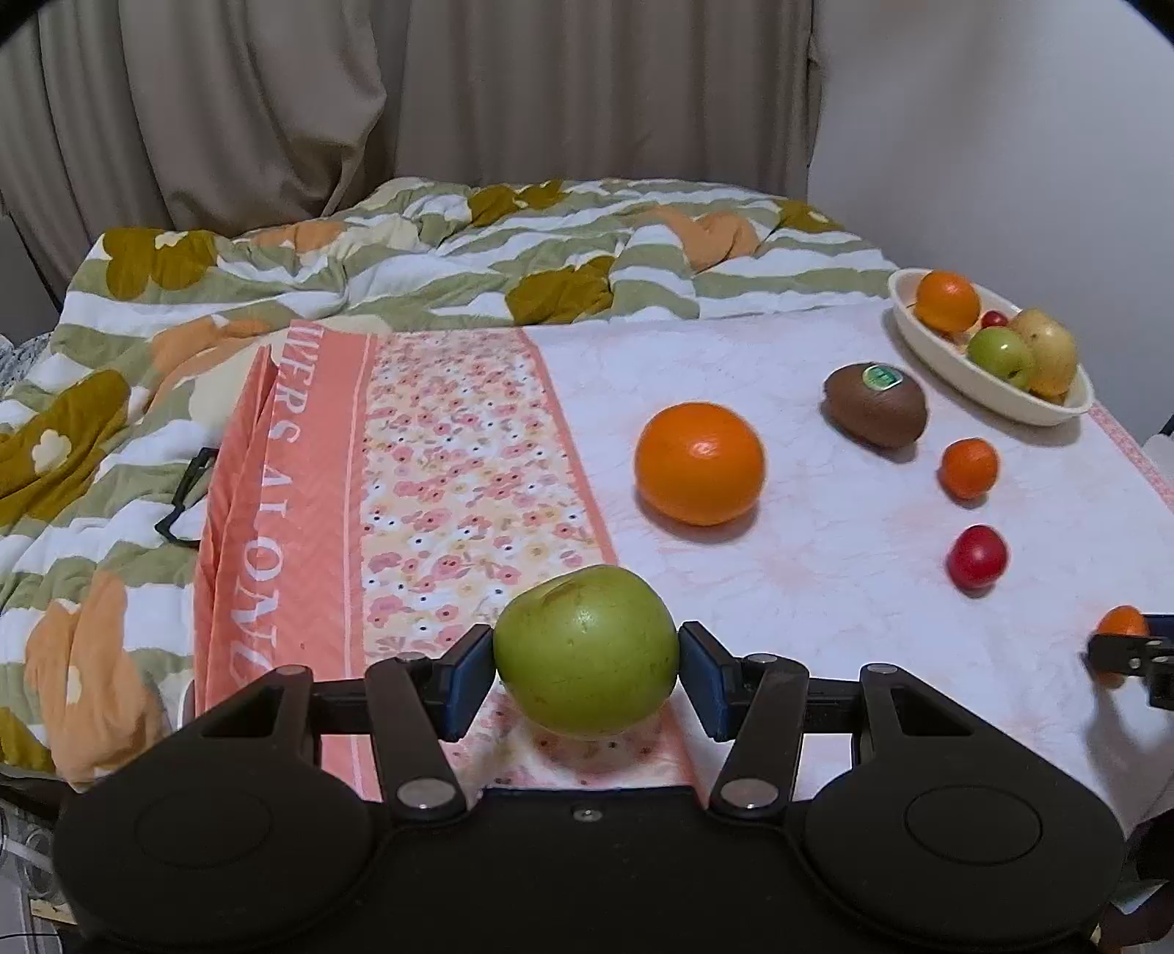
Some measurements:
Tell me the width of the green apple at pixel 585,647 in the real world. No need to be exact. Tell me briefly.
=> 5 centimeters wide.
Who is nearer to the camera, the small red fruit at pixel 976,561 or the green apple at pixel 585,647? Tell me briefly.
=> Should be the green apple.
